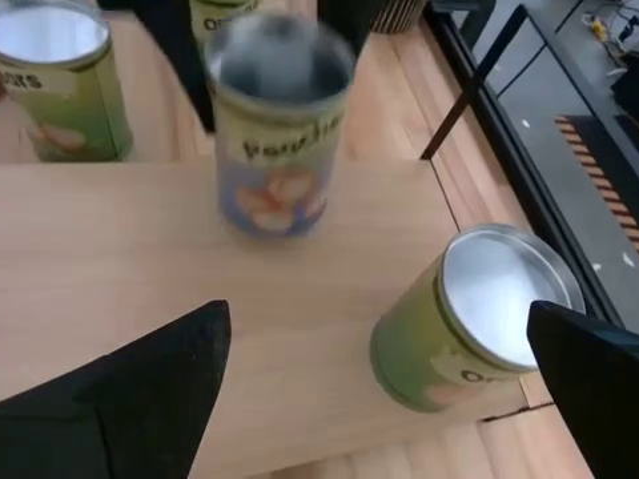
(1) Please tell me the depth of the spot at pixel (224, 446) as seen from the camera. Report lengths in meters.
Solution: 0.212 m
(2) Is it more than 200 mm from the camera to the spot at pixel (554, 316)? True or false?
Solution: false
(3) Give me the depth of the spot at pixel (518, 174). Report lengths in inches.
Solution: 16.0 in
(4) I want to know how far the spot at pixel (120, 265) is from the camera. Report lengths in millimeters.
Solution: 250 mm
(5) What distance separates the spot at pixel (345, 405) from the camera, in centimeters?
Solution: 23.4 cm
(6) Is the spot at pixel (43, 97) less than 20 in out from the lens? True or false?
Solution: true
